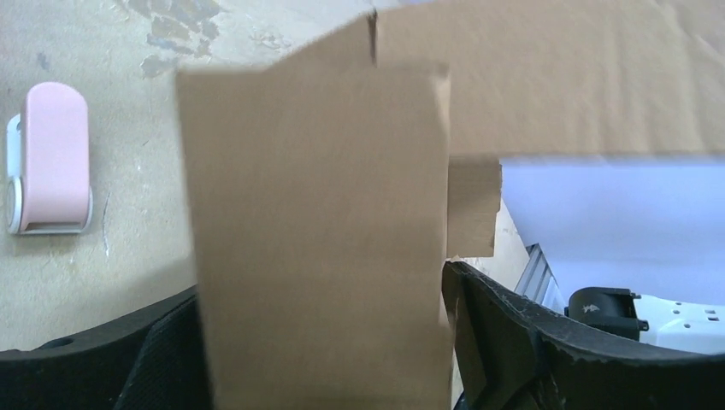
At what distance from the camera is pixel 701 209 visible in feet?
1.931

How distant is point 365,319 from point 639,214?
2.382 ft

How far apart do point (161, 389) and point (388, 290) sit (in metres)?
0.056

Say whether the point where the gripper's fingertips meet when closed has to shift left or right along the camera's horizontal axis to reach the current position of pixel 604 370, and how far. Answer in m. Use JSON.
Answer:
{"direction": "right", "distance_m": 0.041}

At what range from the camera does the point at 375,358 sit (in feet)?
0.300

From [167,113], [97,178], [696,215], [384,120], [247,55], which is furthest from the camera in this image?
[696,215]

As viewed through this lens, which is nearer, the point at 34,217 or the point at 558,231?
the point at 34,217

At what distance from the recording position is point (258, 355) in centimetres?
9.0

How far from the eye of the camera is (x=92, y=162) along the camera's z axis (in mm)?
203

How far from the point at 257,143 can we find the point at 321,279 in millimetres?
35

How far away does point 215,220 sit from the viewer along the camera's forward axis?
8.4 centimetres

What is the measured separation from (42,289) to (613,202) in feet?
2.519

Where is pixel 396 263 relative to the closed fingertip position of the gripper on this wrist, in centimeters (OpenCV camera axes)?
(1.4, -1.1, -6.0)

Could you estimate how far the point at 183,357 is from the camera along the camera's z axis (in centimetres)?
9.1

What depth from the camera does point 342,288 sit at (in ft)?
0.289

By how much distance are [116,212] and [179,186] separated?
42 mm

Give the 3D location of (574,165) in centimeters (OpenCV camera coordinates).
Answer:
(38.3, -7.6, 67.5)

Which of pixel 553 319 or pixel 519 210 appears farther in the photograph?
pixel 519 210

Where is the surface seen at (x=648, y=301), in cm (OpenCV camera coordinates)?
(31.4, 10.6, 40.7)

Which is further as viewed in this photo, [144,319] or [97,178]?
[97,178]

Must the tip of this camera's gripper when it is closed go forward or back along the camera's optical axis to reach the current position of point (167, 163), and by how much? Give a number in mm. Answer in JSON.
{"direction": "forward", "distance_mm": 88}

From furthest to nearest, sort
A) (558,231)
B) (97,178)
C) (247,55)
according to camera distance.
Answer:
1. (558,231)
2. (247,55)
3. (97,178)

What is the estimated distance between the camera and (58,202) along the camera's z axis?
160mm

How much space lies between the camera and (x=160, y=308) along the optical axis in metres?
0.095

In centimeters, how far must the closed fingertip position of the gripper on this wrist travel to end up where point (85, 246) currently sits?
14.2

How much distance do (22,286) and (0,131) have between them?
7.8cm

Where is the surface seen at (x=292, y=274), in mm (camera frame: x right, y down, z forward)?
(-18, 16, 87)
